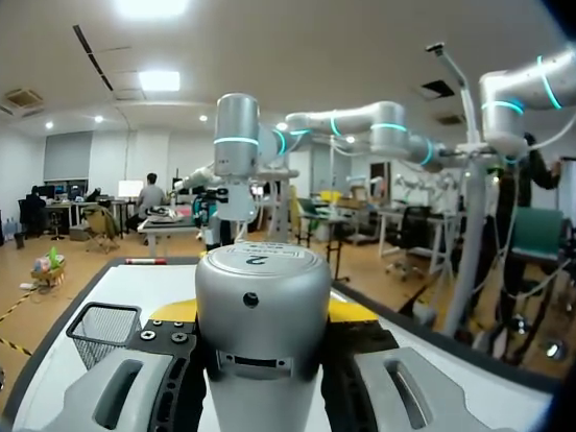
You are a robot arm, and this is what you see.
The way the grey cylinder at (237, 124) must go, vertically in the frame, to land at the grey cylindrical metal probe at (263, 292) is down.
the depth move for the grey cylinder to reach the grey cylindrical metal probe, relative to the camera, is closer
